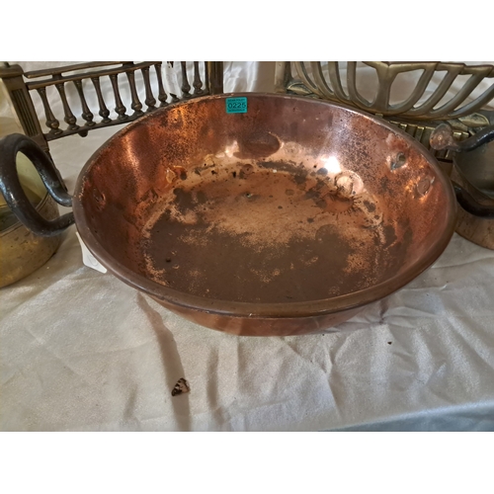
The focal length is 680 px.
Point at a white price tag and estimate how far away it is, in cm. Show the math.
Position in the image: (90, 257)
Endpoints: (75, 232), (100, 272)
Apparent size = √((100 - 75)² + (272 - 232)²) = 47 px
Real size ≈ 4.0 cm
Distance = focal length · real size / apparent size = 680 · 4.0 / 47 = 57.9 cm
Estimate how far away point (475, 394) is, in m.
0.497
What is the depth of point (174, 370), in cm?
51.4
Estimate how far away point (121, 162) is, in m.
0.548
